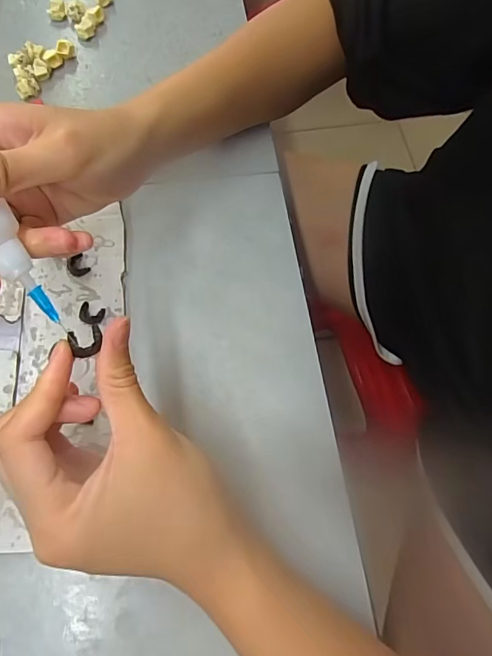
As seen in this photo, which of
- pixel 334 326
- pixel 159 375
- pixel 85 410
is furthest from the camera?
pixel 334 326

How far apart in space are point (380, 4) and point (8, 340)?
0.32 metres

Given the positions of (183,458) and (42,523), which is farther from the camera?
(183,458)

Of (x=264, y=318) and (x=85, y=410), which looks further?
(x=264, y=318)

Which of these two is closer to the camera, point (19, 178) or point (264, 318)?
point (19, 178)

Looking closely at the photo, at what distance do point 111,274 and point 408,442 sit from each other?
1.505ft

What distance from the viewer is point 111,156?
186 millimetres

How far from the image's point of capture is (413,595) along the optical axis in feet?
1.75

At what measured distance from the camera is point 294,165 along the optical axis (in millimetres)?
488

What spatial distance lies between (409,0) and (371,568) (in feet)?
1.73

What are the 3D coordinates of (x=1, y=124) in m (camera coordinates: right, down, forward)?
(-0.111, -0.091, 0.170)

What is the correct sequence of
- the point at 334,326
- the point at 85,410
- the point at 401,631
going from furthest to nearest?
1. the point at 334,326
2. the point at 401,631
3. the point at 85,410

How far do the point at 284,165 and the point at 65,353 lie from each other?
378mm

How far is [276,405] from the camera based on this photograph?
0.29 metres

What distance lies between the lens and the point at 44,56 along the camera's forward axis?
28.7 cm

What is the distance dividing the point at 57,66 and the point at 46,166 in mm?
195

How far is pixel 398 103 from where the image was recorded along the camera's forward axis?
34.1 centimetres

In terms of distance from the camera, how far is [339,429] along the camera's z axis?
625 mm

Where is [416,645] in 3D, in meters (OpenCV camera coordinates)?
(0.143, 0.274, 0.505)

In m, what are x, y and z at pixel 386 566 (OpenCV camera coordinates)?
(0.134, 0.233, 0.552)

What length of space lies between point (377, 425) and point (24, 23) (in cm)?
59.2

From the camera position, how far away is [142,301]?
283mm

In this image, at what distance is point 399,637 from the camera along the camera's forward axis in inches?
20.05
